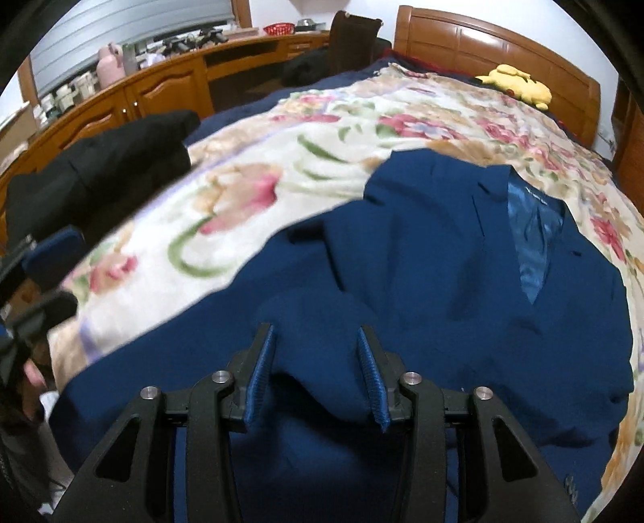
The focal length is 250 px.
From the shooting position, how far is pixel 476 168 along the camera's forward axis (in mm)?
305

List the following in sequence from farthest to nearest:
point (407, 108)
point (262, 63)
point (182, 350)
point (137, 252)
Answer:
point (262, 63) → point (407, 108) → point (137, 252) → point (182, 350)

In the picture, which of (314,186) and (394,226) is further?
(314,186)

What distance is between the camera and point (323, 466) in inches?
4.42

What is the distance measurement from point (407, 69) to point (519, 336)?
1429 mm

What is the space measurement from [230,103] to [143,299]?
1255 mm

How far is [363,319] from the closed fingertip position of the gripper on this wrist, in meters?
0.040

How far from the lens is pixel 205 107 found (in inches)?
36.10

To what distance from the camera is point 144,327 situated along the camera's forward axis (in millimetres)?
186

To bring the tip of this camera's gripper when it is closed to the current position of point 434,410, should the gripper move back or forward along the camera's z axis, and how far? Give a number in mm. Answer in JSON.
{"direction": "back", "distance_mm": 69}

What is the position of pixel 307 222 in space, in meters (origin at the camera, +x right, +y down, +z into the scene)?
(-0.007, -0.042, 0.230)

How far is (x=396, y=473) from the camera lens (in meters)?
0.105

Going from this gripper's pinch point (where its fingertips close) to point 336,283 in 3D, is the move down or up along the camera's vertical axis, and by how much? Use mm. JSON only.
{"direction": "up", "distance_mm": 23}

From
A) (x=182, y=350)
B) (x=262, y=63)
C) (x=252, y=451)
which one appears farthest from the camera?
(x=262, y=63)

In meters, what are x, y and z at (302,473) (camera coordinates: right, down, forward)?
(-0.007, 0.123, 0.109)

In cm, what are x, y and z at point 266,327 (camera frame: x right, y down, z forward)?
(-2.3, 2.9, 11.6)

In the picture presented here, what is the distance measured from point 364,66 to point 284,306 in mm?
1478

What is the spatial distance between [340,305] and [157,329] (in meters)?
0.148

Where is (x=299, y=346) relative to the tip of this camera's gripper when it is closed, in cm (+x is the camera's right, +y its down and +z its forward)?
(-0.9, 0.8, 0.4)

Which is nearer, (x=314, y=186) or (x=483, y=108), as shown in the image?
(x=314, y=186)

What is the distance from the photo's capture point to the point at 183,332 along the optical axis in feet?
0.560

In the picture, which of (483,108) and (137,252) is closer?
(137,252)

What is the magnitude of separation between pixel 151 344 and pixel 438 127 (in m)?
0.641

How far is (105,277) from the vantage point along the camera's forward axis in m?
0.221

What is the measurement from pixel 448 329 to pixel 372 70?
134.3cm

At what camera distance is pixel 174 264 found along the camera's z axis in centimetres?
24.1

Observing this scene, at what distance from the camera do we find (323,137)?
0.396 metres
